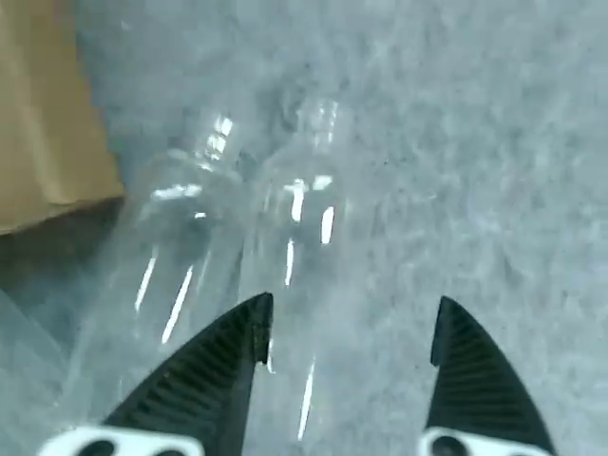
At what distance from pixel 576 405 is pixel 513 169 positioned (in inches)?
3.84

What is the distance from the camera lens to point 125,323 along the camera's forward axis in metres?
0.179

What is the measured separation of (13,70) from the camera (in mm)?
122

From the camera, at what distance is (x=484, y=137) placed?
15.5 cm

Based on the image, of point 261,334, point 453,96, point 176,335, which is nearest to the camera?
point 261,334

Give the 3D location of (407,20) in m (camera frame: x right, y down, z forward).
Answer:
(0.033, -0.074, 0.152)

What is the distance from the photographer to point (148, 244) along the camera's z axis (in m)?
0.172

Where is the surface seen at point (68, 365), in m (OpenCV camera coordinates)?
(-0.105, 0.058, 0.183)

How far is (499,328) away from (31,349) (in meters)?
0.194

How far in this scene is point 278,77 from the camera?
0.519ft

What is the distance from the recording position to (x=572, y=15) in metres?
0.148

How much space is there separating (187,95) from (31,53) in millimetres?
50

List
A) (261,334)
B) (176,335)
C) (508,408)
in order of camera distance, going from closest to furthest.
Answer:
(508,408) → (261,334) → (176,335)

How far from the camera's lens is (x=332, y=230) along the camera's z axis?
165 mm

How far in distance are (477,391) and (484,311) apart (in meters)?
0.084

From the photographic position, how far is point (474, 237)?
16.1cm

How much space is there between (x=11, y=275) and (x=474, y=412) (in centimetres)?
18.5

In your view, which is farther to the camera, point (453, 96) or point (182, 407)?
point (453, 96)

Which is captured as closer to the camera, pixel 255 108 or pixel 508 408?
pixel 508 408

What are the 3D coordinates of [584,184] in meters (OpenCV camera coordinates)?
(0.098, -0.016, 0.156)

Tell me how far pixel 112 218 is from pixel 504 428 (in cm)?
15.4

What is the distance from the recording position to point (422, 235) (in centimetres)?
16.3

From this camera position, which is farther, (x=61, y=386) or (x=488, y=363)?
(x=61, y=386)
